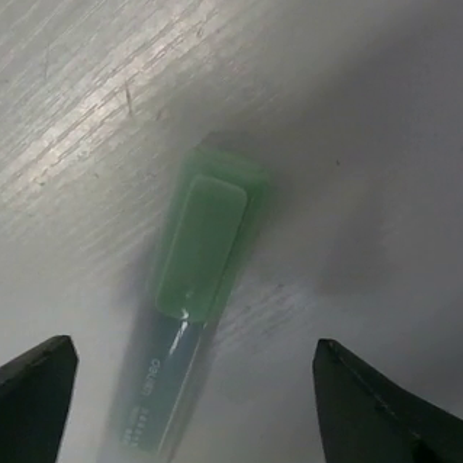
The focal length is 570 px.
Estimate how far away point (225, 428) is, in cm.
19.1
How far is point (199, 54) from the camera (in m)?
0.143
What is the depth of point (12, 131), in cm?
15.8
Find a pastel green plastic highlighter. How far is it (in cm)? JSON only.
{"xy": [222, 189], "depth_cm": 14.8}
